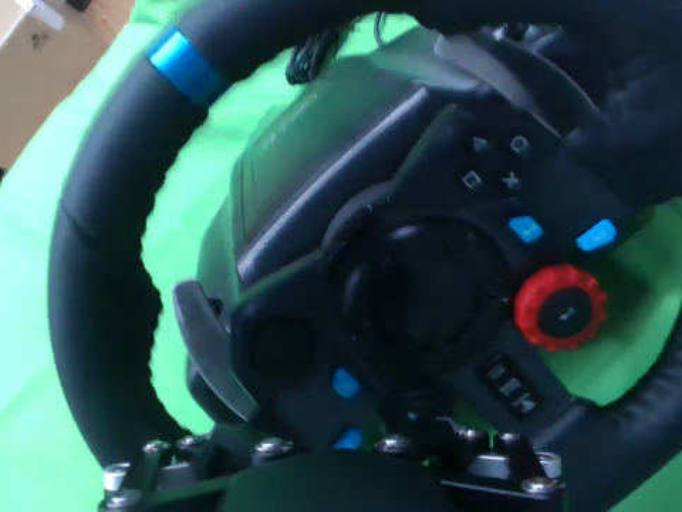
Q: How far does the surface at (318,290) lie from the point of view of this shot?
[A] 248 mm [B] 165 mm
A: [A]
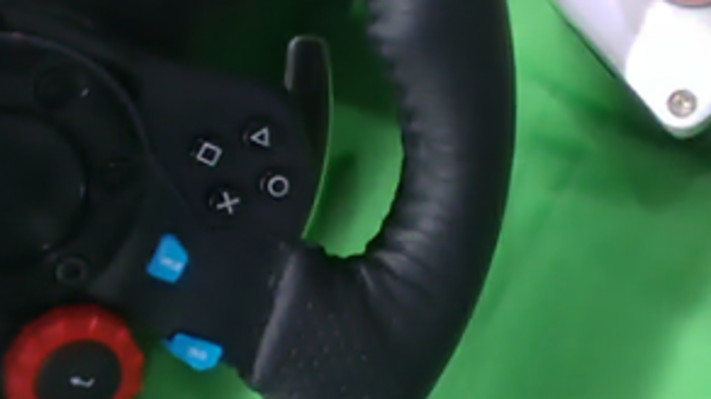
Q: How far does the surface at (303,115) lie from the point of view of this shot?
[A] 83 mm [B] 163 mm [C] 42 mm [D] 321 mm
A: [D]
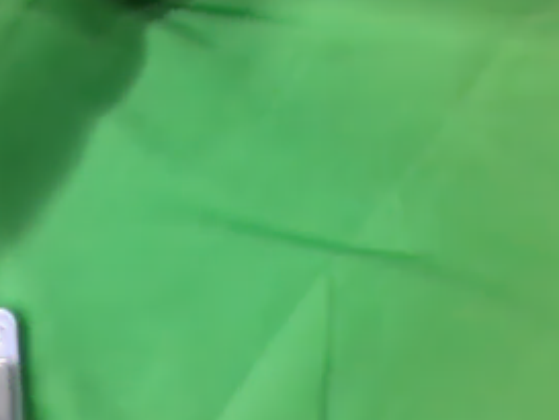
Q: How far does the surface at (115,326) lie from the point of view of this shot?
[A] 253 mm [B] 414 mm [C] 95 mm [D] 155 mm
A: [B]
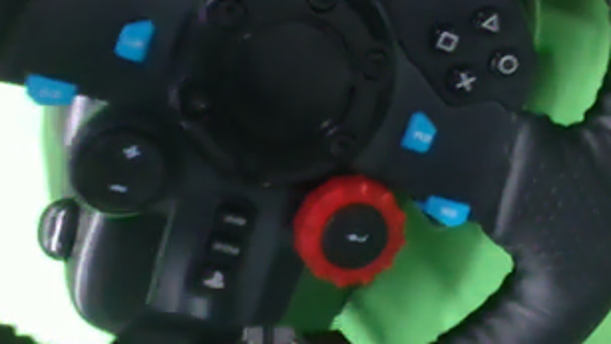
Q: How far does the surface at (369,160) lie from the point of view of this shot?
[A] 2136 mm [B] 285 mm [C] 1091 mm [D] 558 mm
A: [B]
